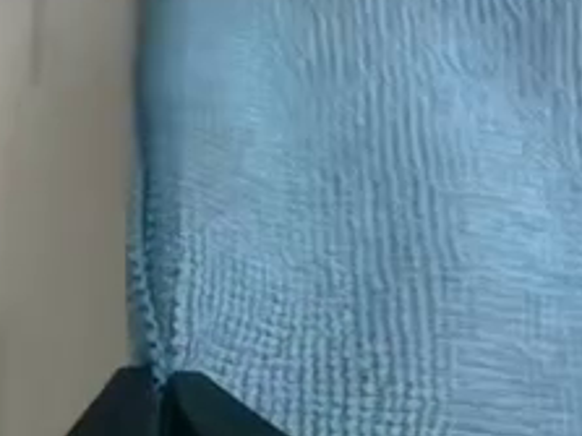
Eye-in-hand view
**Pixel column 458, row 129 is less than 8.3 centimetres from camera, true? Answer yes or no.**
no

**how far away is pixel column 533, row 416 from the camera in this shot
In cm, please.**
14 centimetres

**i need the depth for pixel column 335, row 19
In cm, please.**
17 centimetres

